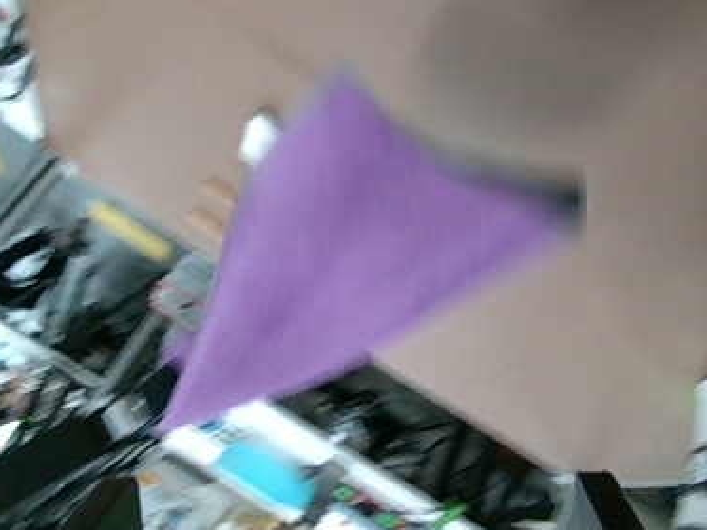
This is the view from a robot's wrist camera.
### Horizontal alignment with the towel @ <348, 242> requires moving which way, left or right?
left

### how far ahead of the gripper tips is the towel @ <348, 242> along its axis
20.2 cm

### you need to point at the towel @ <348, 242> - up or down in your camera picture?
up

